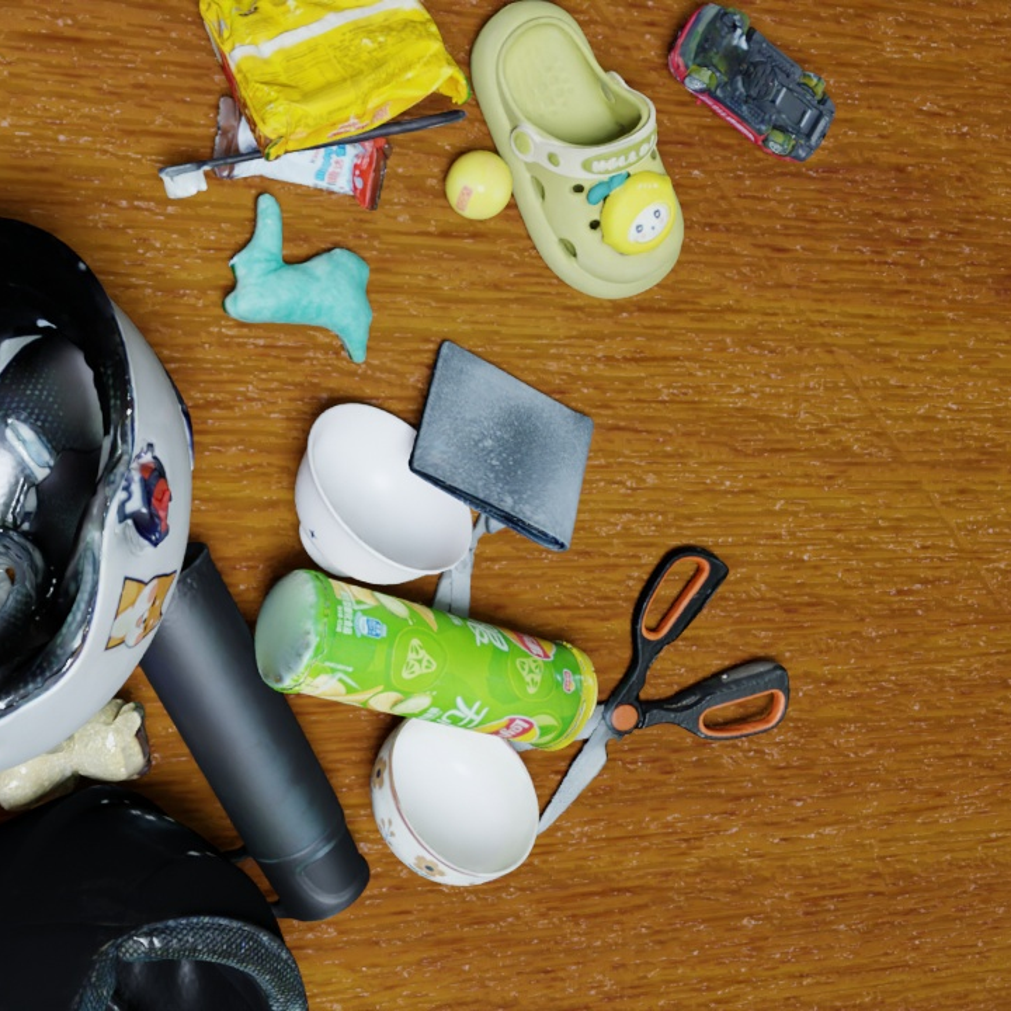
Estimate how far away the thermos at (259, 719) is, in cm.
77.9
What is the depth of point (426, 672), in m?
0.74
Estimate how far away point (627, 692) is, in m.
0.88
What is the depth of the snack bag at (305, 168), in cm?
74.2
